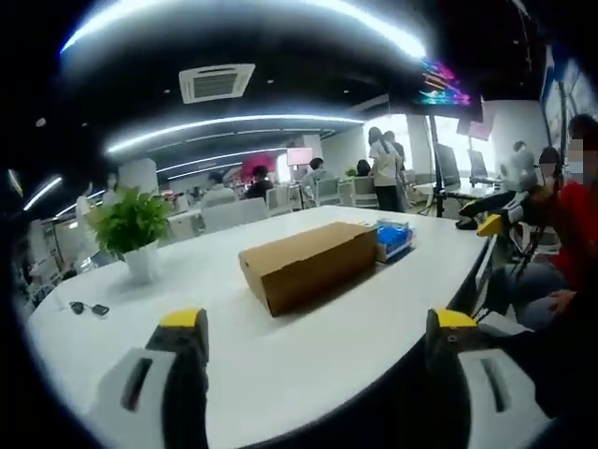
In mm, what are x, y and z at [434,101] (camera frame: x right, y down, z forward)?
(652, -665, 743)

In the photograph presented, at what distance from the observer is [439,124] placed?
11.052 ft

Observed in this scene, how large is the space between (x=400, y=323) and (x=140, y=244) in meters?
0.75

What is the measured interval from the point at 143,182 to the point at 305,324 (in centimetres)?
535.1

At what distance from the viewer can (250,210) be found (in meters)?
1.38

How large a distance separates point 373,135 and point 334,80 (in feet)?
4.80

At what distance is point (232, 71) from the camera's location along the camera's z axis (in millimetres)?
1717

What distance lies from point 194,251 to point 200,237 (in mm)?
288

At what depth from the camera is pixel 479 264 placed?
379 millimetres

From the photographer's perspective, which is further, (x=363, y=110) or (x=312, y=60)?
(x=363, y=110)

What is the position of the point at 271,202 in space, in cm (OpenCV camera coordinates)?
(-59.8, -37.5, 293.0)

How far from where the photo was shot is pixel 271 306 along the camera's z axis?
341 mm

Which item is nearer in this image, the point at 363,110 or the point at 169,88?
the point at 169,88

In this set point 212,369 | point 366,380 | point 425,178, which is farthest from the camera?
point 425,178

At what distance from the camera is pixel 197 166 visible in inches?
184.41

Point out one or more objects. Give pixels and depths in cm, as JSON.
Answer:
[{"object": "box", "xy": [307, 262], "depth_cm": 36.9}]

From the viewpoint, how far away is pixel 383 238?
1.632ft

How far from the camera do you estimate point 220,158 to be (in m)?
4.96
